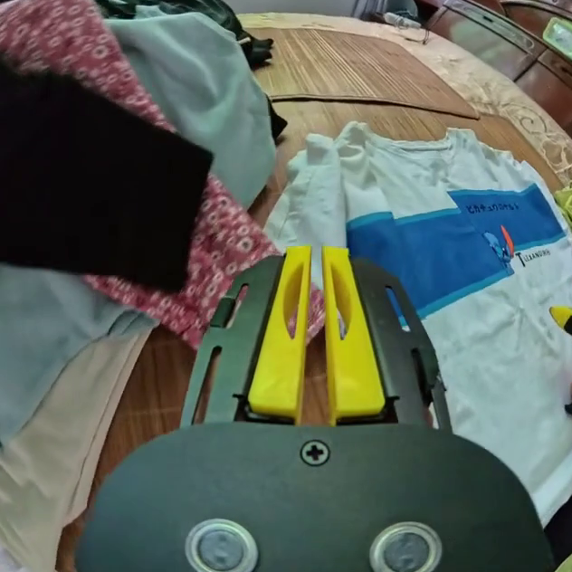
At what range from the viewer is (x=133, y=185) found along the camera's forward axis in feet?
0.663

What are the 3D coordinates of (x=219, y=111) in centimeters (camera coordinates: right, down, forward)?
(-9.4, -22.4, 28.0)

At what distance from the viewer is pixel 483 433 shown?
9.17 inches

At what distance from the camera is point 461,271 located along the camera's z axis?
319 millimetres

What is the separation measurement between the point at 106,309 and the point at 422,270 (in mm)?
383

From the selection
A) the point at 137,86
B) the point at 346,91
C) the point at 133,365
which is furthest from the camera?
the point at 346,91

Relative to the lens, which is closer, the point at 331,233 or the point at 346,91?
the point at 331,233

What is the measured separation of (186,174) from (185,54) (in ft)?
0.622

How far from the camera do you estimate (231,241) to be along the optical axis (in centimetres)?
25.3

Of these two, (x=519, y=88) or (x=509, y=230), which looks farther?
(x=519, y=88)

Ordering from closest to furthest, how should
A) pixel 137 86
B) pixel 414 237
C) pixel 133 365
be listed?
pixel 137 86
pixel 133 365
pixel 414 237

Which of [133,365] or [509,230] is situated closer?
[133,365]

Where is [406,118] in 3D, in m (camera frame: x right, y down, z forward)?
(0.279, -0.391, 0.468)

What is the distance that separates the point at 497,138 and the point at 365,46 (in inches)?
25.06

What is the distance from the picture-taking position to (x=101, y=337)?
255 mm

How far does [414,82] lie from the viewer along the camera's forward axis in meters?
0.569

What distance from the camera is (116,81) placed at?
0.540 feet

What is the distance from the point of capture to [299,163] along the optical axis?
0.341m

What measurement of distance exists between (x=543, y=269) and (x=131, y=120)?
2.171 feet

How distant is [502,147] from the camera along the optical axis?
0.480 m

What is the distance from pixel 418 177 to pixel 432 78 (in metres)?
0.648

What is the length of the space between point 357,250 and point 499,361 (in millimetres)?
260

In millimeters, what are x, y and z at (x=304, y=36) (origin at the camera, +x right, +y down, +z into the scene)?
(40, -940, 670)
